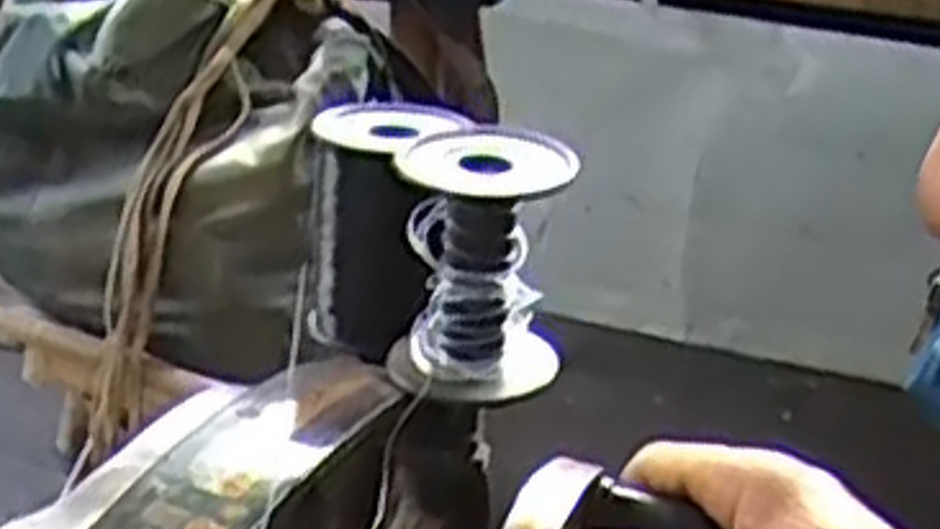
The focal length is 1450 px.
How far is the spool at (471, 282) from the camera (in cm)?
33.5
